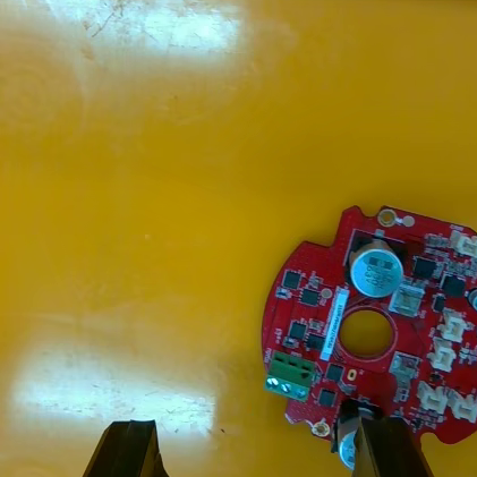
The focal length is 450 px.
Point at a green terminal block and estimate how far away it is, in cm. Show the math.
Position in the image: (289, 376)
Edges: (269, 370), (310, 382)
Apparent span = √((310 - 269)² + (382 - 370)²) = 43 px
True span ≈ 1.5 cm
Depth = focal length · true span / apparent span = 450 · 1.5 / 43 = 15.7 cm
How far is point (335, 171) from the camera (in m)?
0.151
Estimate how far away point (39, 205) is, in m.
0.153
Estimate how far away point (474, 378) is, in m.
0.154
